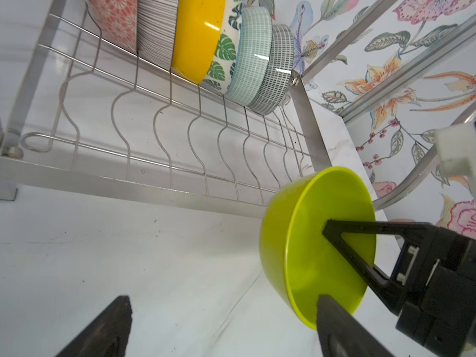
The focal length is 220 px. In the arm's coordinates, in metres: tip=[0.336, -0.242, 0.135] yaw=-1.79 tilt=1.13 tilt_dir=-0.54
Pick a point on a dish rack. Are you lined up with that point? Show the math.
Dish rack: pixel (114, 129)
Spot straight below the gripper: (140, 321)
Error right in the picture ≈ -0.062 m
Error up in the picture ≈ 0.161 m
Picture right, in the arm's axes = (cos(yaw), sin(yaw)) = (cos(-1.79), sin(-1.79)) = (-0.217, -0.976)
Picture up, in the arm's axes = (-sin(yaw), cos(yaw)) = (0.976, -0.217)
Move = error right · picture right + error up · picture up = -0.062 · (-0.217, -0.976) + 0.161 · (0.976, -0.217) = (0.171, 0.026) m
New position = tip + move = (0.336, -0.242) + (0.171, 0.026) = (0.507, -0.216) m
Distance to move = √(0.171² + 0.026²) = 0.173 m
Lined up (within 0.02 m)? 0.173 ≥ 0.02, so no
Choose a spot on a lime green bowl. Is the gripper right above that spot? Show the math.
Lime green bowl: pixel (330, 197)
Spot straight below the gripper: (140, 321)
Error right in the picture ≈ 0.119 m
Error up in the picture ≈ 0.091 m
Picture right, in the arm's axes = (cos(yaw), sin(yaw)) = (cos(-1.79), sin(-1.79)) = (-0.217, -0.976)
Picture up, in the arm's axes = (-sin(yaw), cos(yaw)) = (0.976, -0.217)
Move = error right · picture right + error up · picture up = 0.119 · (-0.217, -0.976) + 0.091 · (0.976, -0.217) = (0.063, -0.136) m
New position = tip + move = (0.336, -0.242) + (0.063, -0.136) = (0.399, -0.378) m
Distance to move = √(0.063² + (-0.136)²) = 0.150 m
Lined up (within 0.02 m)? 0.150 ≥ 0.02, so no
